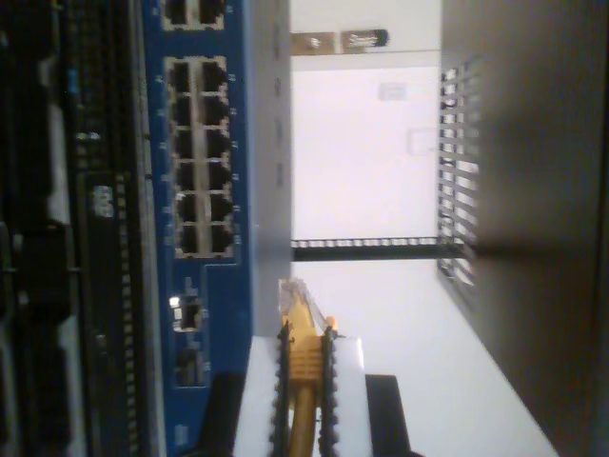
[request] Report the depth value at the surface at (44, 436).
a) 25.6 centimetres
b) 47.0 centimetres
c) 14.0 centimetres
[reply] a)
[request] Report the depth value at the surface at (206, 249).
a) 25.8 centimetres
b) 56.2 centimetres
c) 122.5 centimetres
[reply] a)
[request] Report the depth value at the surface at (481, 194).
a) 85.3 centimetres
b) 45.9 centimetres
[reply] b)
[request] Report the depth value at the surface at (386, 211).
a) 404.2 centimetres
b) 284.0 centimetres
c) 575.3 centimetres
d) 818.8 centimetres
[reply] b)
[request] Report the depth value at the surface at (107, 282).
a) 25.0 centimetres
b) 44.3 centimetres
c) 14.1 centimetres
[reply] a)
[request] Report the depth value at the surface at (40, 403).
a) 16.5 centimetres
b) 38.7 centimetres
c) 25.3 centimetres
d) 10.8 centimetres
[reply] c)
